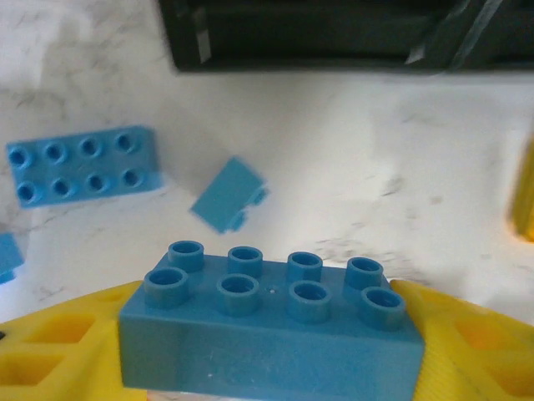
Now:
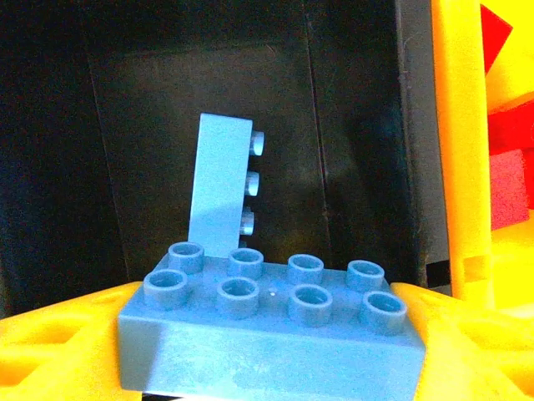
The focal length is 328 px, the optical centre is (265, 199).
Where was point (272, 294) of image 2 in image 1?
moved
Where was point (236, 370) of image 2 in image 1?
moved
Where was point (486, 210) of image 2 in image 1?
out of view
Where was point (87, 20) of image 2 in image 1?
out of view
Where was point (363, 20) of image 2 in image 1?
out of view
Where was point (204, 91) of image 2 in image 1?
out of view
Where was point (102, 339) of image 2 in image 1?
on the gripper
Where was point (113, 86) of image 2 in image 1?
out of view
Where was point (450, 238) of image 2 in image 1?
out of view
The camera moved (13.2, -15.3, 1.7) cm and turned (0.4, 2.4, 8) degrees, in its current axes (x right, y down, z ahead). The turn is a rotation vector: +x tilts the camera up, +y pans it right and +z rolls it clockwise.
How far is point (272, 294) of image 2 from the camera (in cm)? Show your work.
Same point in image 1: it moved, so can't triangulate
Estimated depth ≈ 8.3 cm
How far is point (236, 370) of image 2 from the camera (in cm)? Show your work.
Same point in image 1: it moved, so can't triangulate
Estimated depth ≈ 7.0 cm
